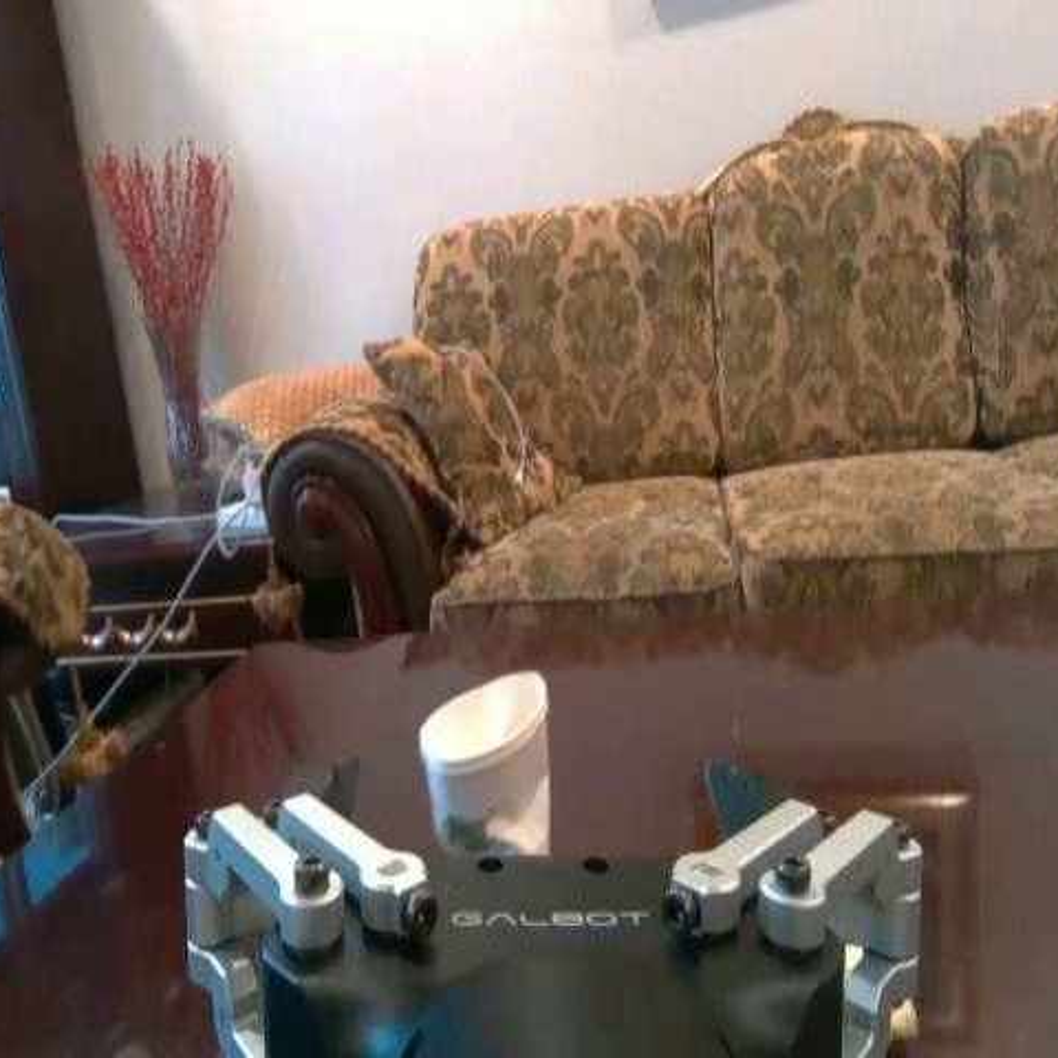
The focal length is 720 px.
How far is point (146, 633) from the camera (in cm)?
151.3
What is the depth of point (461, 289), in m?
1.760
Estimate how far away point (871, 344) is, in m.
1.532
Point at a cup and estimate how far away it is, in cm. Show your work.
Location: (490, 761)
Opposite edges: (424, 767), (550, 763)
Apparent size = sqrt((550 - 424)^2 + (767 - 763)^2) = 126 px
Physical size ≈ 6.7 cm
Depth = focal length * physical size / apparent size = 720 * 6.7 / 126 = 38.3 cm
